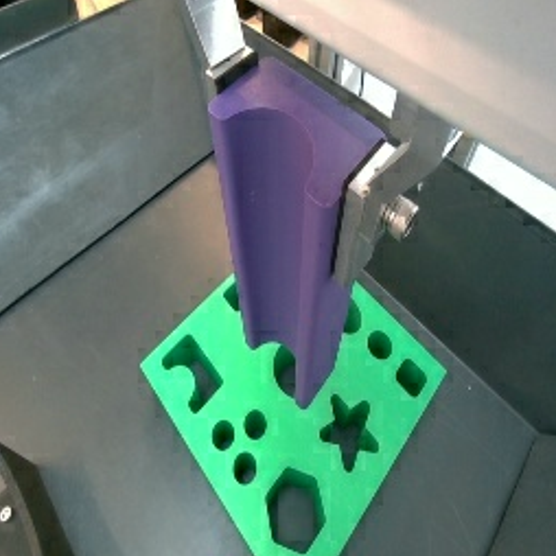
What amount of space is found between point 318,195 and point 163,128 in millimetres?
501

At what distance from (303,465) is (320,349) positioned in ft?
0.554

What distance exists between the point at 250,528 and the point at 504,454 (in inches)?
10.90

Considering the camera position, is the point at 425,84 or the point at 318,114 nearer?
the point at 425,84

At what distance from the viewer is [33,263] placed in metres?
0.445

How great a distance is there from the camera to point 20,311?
431 millimetres

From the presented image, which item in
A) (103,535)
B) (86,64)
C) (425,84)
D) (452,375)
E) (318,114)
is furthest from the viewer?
(86,64)

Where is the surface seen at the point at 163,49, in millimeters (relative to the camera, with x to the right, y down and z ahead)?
(-181, -271, 531)

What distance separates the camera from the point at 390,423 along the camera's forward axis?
1.074 ft

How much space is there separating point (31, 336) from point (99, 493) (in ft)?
0.603

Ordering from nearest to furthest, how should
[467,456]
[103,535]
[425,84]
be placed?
[425,84], [103,535], [467,456]

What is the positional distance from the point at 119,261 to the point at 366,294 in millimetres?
333

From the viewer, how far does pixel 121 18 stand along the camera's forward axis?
49.4 centimetres

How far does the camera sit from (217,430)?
33.0cm

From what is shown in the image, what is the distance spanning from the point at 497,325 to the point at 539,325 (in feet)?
0.121

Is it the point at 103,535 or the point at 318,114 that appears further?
the point at 103,535

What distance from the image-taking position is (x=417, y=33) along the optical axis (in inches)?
2.73

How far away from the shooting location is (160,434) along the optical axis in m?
0.367

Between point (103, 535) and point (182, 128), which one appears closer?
point (103, 535)

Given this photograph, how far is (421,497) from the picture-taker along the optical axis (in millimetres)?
344

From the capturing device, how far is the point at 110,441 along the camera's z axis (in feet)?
1.187

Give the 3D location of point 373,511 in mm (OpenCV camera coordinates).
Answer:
(95, 174, 338)

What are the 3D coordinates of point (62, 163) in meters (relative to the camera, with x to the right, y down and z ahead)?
(-0.299, -0.120, 0.464)
